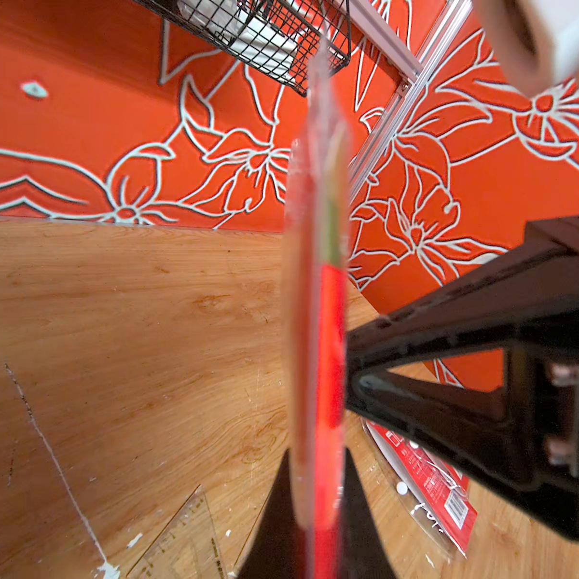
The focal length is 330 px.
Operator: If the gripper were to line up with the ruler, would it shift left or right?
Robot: Left.
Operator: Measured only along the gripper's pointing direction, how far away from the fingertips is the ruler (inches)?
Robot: 2.5 inches.
